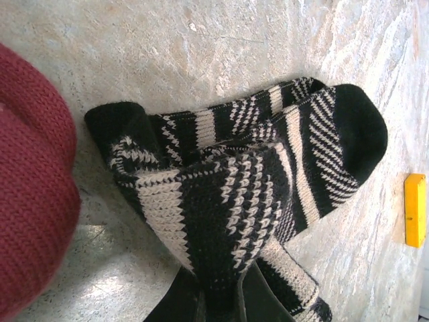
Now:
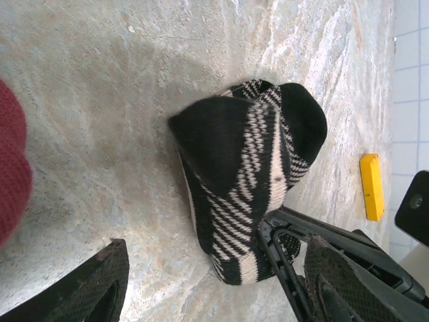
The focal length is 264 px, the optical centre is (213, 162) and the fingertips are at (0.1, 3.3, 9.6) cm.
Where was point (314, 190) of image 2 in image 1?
[359, 213]
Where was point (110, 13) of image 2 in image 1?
[172, 7]
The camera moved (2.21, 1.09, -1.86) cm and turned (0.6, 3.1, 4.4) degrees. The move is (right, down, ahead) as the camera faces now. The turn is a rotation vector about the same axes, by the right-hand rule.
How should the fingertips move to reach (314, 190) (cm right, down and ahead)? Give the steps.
In image 1: (359, 213)
Lens distortion: small
Corrected for the turn = (359, 213) rotated by (-0.6, -3.1, -4.4) degrees = (345, 204)
Shift in x = 345 − 314 = 31 px
Pixels from centre = 345 − 213 = 132 px
Depth = (focal length × move right − pixels from centre × move ahead) ÷ shift = (264 × 2.21 − 132 × (-1.86)) ÷ 31 = (583.44 − (-245.52)) ÷ 31 = 828.96 ÷ 31 = 26.7 cm
Right of the camera = (x − centre x) × depth ÷ focal length = (314 − 213) × 26.7 ÷ 264 = 10.2 cm
Down from the camera = (y − centre y) × depth ÷ focal length = (190 − 162) × 26.7 ÷ 264 = 2.8 cm
Offset = (right, down, depth) − fingertips = (10.2, 2.8, 26.7) − (0.1, 3.3, 9.6) = (10.1, -0.5, 17.1) cm
If I closed now, would that point be between the fingertips? no
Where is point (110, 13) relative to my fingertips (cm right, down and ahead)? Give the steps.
In image 1: (172, 7)
Lens distortion: small
Corrected for the turn = (172, 7) rotated by (-0.6, -3.1, -4.4) degrees = (146, 13)
Shift in x = 146 − 110 = 36 px
Pixels from centre = 146 − 213 = -67 px
Depth = (focal length × move right − pixels from centre × move ahead) ÷ shift = (264 × 2.21 − (-67) × (-1.86)) ÷ 36 = (583.44 − 124.62) ÷ 36 = 458.82 ÷ 36 = 12.7 cm
Right of the camera = (x − centre x) × depth ÷ focal length = (110 − 213) × 12.7 ÷ 264 = -5.0 cm
Down from the camera = (y − centre y) × depth ÷ focal length = (13 − 162) × 12.7 ÷ 264 = -7.2 cm
Offset = (right, down, depth) − fingertips = (-5.0, -7.2, 12.7) − (0.1, 3.3, 9.6) = (-5.1, -10.5, 3.1) cm
If I closed now, would that point be between the fingertips? no
